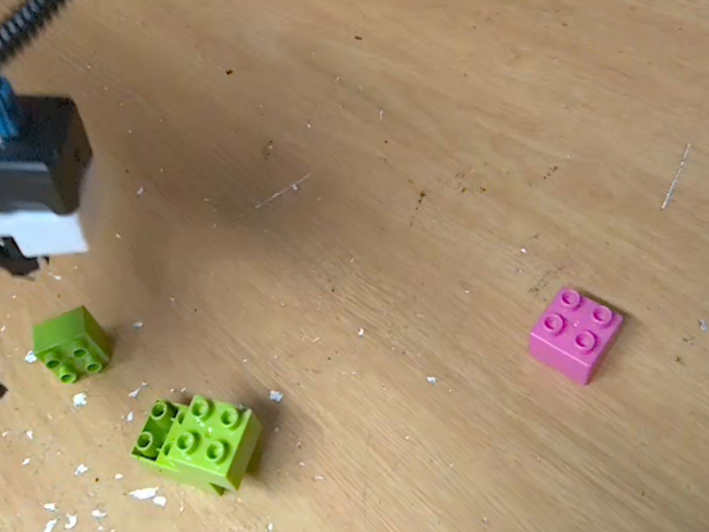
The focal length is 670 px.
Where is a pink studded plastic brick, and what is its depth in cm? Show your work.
Pixel: (575, 331)
Opposite edges: (553, 368), (593, 300)
Size in the image = √((593 - 553)² + (368 - 300)²) = 79 px
Physical size ≈ 3.6 cm
Distance = focal length × physical size / size in the image = 670 × 3.6 / 79 = 30.5 cm
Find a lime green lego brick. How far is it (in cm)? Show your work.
Pixel: (72, 340)
Opposite edges: (38, 360), (106, 333)
Size in the image = √((106 - 38)² + (360 - 333)²) = 73 px
Physical size ≈ 3.9 cm
Distance = focal length × physical size / size in the image = 670 × 3.9 / 73 = 35.8 cm
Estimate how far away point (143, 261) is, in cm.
43.3
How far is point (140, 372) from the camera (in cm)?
38.6
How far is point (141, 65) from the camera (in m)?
0.56
